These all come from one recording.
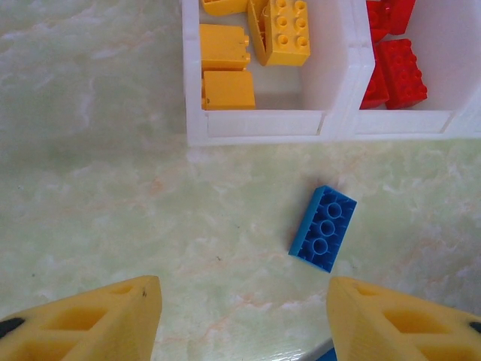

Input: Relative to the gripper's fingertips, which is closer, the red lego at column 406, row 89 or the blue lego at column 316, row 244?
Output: the blue lego
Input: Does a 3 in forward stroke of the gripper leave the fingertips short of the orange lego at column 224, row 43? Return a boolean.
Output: true
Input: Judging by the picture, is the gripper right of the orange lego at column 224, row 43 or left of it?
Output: right
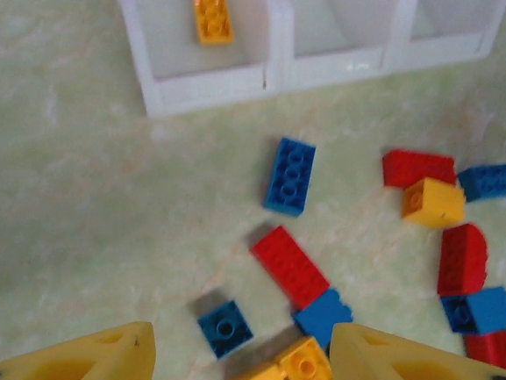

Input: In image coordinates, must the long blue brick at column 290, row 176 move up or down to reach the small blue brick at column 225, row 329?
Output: down
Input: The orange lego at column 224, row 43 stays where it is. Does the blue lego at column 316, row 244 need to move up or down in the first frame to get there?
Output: up
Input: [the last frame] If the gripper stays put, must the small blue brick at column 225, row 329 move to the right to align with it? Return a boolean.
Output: true
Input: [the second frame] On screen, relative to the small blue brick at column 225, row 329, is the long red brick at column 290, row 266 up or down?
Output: up
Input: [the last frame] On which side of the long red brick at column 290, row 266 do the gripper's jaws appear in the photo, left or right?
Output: left
